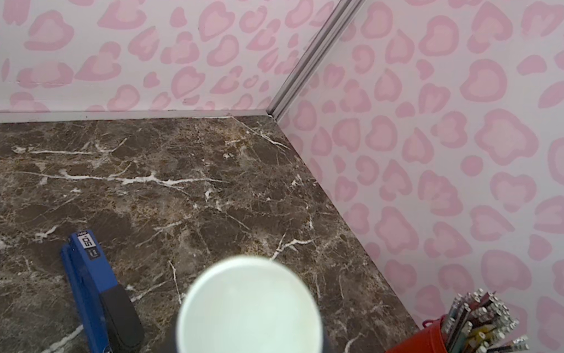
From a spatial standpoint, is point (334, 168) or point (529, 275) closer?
point (529, 275)

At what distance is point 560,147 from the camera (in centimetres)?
62.3

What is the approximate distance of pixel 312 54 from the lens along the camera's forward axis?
839 millimetres

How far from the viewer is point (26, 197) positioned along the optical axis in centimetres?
44.1

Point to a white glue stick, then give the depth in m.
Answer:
[246,336], 0.065 m

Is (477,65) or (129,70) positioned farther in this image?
(477,65)

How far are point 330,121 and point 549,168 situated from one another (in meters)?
0.40

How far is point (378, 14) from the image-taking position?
75.8 centimetres

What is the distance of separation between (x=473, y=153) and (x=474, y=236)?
13.8cm

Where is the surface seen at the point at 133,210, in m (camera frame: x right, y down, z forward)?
(-0.214, 0.043, 0.521)

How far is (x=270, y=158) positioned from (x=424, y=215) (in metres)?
0.32

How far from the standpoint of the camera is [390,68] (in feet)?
2.51

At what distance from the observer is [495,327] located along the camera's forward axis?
1.713ft

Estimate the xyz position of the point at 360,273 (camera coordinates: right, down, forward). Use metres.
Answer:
(0.138, 0.159, 0.732)

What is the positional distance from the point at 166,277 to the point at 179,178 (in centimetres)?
16.2

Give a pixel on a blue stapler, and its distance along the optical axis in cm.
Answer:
(100, 313), 38.6 cm

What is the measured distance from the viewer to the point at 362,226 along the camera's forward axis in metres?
0.86

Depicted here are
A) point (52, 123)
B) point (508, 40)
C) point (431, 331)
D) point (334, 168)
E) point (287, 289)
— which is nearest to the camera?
point (287, 289)

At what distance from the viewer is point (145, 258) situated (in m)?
0.49
